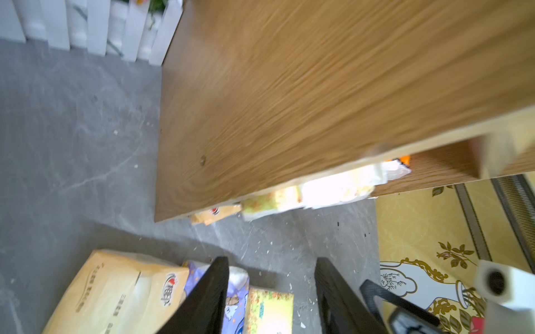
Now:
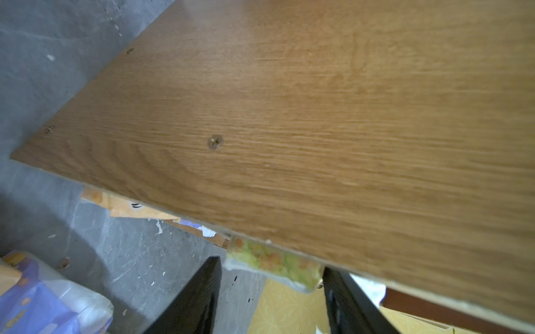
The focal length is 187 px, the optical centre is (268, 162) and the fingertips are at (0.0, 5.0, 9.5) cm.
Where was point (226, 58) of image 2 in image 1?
[191, 101]
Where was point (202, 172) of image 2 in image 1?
[204, 181]
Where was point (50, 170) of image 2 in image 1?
[166, 218]
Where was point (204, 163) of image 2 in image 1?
[203, 176]
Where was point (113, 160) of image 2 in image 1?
[179, 199]
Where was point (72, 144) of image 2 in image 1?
[165, 201]
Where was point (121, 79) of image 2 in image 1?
[165, 151]
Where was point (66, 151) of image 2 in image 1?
[166, 206]
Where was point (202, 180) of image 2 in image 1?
[206, 185]
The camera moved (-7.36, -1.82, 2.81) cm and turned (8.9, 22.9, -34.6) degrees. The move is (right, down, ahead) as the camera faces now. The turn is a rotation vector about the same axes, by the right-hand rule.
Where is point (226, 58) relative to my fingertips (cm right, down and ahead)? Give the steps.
Same point in image 1: (191, 101)
Lens distortion: small
Without the rotation = (191, 101) rotated by (-8.9, -22.9, 34.6) degrees = (150, 59)
Parallax in x = 150 - 226 = -76 px
Pixels from centre = 150 - 268 = -118 px
Depth = (focal length * move right - pixels from centre * move ahead) / parallax = (187 * (-7.36) - (-118) * 2.81) / (-76) = (-1376.32 - (-331.58)) / (-76) = -1044.74 / (-76) = 13.7 cm
Right of the camera: about -3.1 cm
Down from the camera: about -7.1 cm
Offset = (right, down, depth) - fingertips = (-3.1, -7.1, 13.7) - (0.0, 5.0, 9.5) = (-3.1, -12.1, 4.2) cm
Between the fingers? no
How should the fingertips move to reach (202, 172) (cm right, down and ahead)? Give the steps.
Same point in image 1: (204, 181)
Lens distortion: small
Without the rotation = (204, 181) rotated by (-8.9, -22.9, 34.6) degrees = (95, 140)
Parallax in x = 95 - 202 = -107 px
Pixels from centre = 95 - 268 = -173 px
Depth = (focal length * move right - pixels from centre * move ahead) / parallax = (187 * (-7.36) - (-173) * 2.81) / (-107) = (-1376.32 - (-486.13)) / (-107) = -890.19 / (-107) = 8.3 cm
Right of the camera = (x - centre x) * depth / focal length = (202 - 268) * 8.3 / 187 = -2.9 cm
Down from the camera = (y - centre y) * depth / focal length = (172 - 162) * 8.3 / 187 = 0.4 cm
Offset = (right, down, depth) - fingertips = (-2.9, 0.4, 8.3) - (0.0, 5.0, 9.5) = (-2.9, -4.6, -1.2) cm
Between the fingers? no
